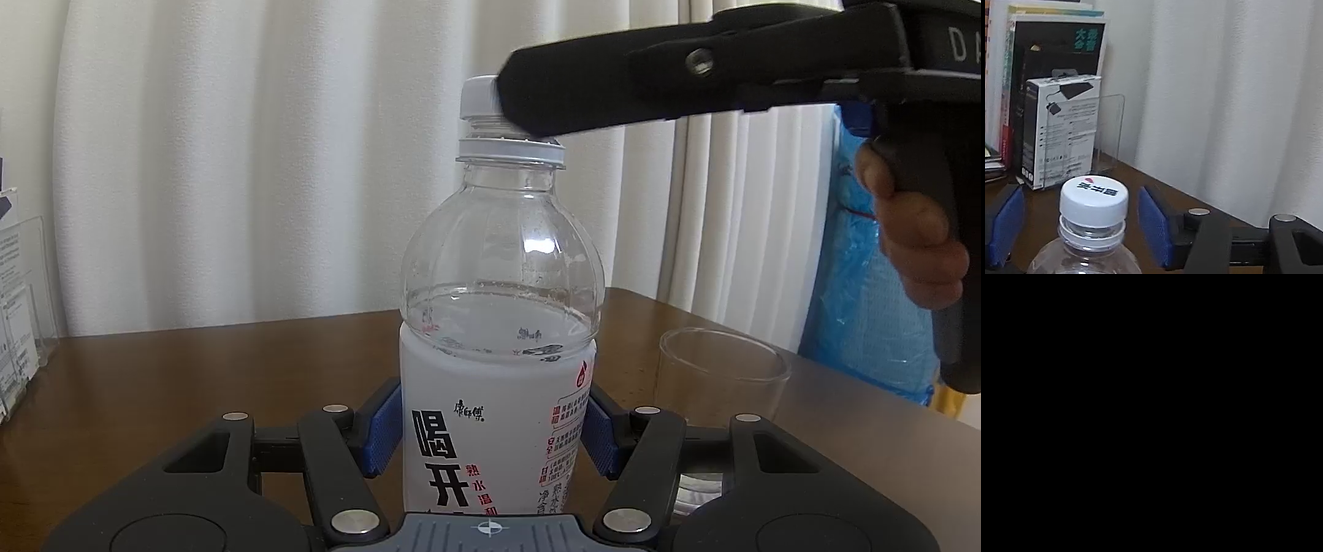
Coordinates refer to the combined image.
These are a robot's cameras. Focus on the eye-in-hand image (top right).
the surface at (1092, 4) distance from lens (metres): 0.633
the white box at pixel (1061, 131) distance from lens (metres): 0.492
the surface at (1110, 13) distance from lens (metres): 0.611
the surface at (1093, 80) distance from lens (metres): 0.506
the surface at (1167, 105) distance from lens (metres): 0.581
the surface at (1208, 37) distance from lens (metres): 0.536
